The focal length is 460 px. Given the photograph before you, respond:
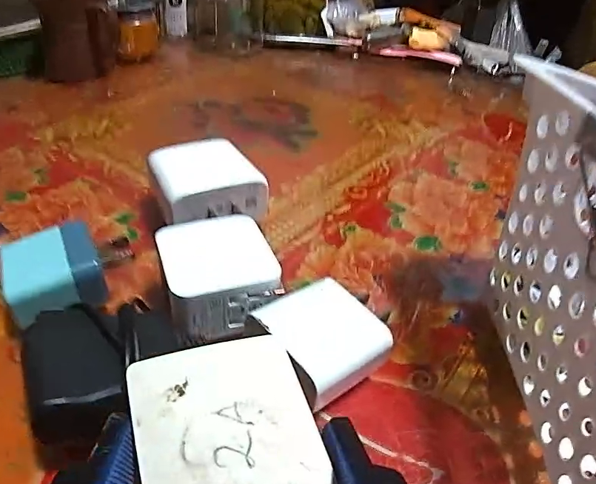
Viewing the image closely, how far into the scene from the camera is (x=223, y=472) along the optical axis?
0.309 ft

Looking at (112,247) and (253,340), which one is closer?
(253,340)

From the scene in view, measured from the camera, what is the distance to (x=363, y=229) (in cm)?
27.5

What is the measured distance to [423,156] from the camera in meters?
0.37

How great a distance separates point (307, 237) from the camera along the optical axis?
263 mm

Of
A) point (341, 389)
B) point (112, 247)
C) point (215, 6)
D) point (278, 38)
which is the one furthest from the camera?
point (278, 38)

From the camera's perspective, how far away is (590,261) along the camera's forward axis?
13.0cm

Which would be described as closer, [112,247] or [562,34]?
[112,247]

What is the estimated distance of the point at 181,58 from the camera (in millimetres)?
542

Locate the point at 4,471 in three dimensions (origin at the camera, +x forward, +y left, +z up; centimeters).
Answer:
(13.0, 11.1, -8.5)

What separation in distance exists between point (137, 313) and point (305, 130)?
270 mm

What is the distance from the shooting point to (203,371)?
115 mm

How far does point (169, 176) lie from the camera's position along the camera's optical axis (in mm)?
236

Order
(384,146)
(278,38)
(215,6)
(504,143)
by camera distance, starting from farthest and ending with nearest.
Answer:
(278,38)
(215,6)
(504,143)
(384,146)

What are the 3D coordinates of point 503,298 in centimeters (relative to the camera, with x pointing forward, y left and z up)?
(19.8, -9.7, -2.3)

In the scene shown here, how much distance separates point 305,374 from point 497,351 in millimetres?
112

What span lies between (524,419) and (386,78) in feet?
1.53

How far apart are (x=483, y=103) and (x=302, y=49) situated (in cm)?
25.8

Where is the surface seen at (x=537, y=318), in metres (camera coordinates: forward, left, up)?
(0.164, -0.098, -0.027)

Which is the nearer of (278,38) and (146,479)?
(146,479)

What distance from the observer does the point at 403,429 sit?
17.0cm

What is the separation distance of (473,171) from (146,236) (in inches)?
10.45

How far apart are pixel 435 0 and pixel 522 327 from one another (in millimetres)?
1140
